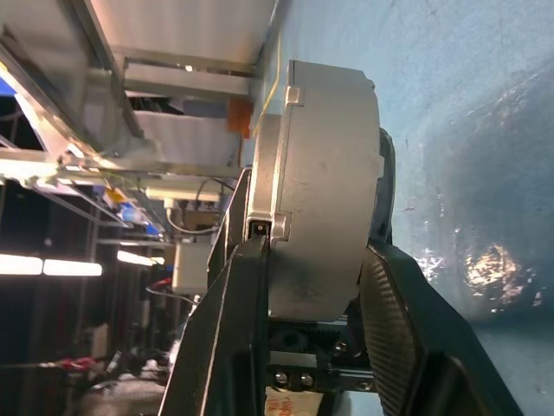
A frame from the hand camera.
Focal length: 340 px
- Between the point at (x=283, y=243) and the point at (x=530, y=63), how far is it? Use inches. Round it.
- Somewhere around 5 inches.
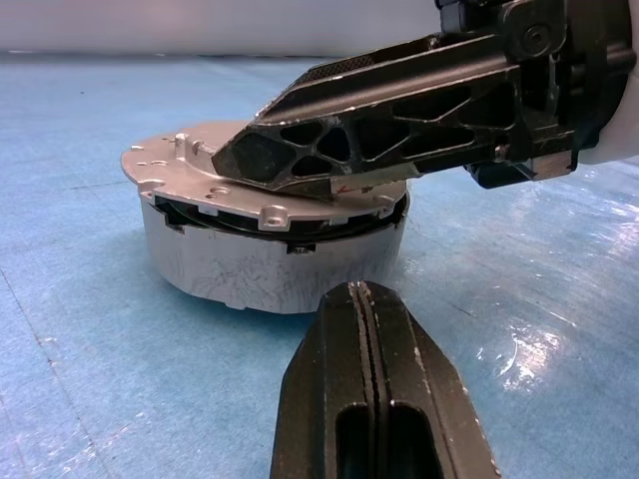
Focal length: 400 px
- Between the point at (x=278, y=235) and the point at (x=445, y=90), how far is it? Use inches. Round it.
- Somewhere around 2 inches.
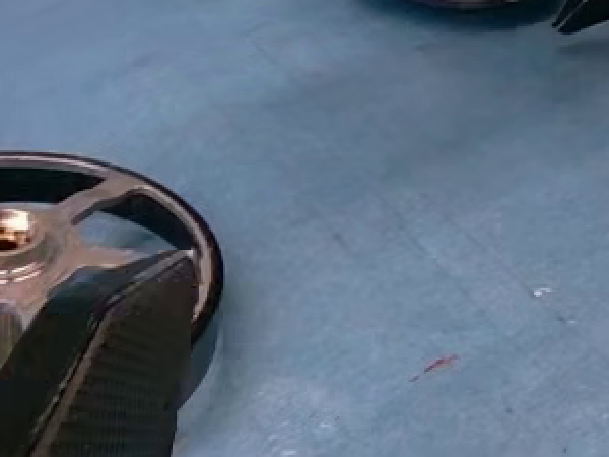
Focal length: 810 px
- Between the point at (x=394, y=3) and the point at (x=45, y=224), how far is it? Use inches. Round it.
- Somewhere around 6 inches.
